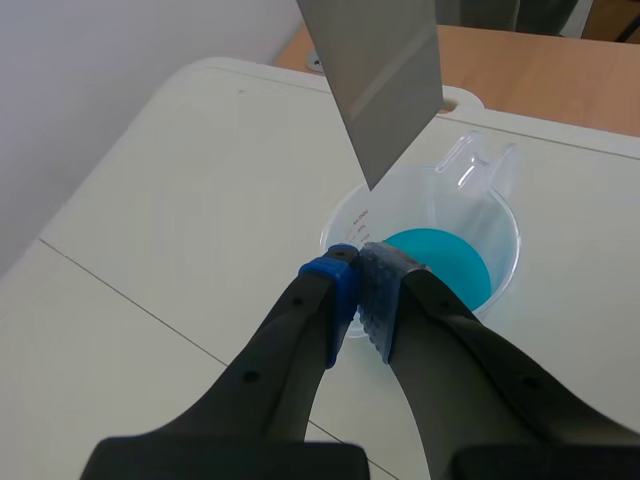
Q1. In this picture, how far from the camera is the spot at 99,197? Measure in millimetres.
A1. 414 millimetres

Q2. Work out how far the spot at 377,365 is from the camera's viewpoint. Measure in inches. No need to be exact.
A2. 10 inches

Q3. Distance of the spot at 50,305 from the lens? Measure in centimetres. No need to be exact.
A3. 36 centimetres

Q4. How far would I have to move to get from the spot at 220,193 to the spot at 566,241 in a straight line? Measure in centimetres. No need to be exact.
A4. 28 centimetres

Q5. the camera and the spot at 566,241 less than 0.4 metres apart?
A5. yes

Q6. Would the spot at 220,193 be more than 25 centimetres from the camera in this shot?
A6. yes

